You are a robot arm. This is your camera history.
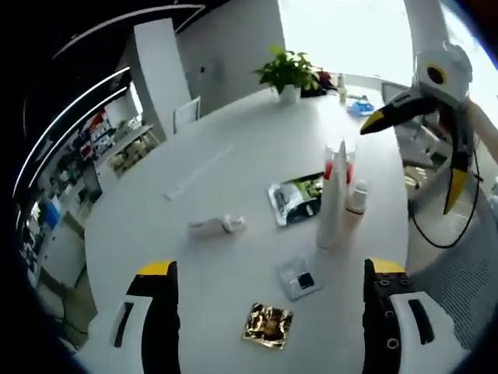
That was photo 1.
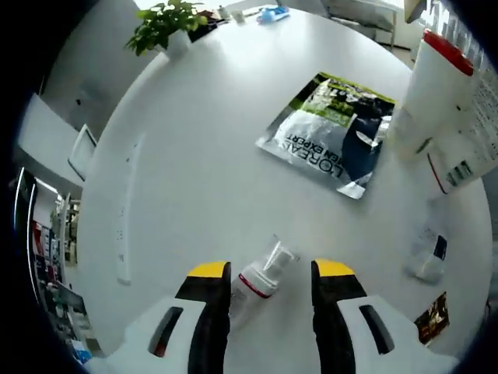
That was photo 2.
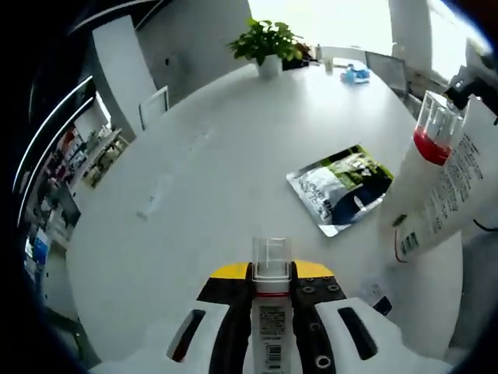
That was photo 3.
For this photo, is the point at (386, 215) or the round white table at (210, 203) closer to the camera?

the point at (386, 215)

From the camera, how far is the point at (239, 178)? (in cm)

~27.5 cm

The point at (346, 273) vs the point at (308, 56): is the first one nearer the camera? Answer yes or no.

yes

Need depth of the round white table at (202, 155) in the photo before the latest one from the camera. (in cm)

~18.9 cm

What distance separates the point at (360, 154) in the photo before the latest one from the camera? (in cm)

~13.7 cm

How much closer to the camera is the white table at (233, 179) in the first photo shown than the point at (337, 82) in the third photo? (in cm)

10.9 cm

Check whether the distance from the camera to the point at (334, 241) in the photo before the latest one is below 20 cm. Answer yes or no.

yes

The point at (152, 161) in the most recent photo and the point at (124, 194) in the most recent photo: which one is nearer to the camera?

the point at (124, 194) in the most recent photo

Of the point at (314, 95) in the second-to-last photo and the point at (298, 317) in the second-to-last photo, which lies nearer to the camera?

the point at (298, 317) in the second-to-last photo

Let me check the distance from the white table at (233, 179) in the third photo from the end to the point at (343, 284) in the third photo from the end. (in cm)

~35.1 cm

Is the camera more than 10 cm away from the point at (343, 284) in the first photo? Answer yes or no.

yes

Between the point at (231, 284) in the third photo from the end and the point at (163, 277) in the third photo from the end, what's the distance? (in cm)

~19.2 cm

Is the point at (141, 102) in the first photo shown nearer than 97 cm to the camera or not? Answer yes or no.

no

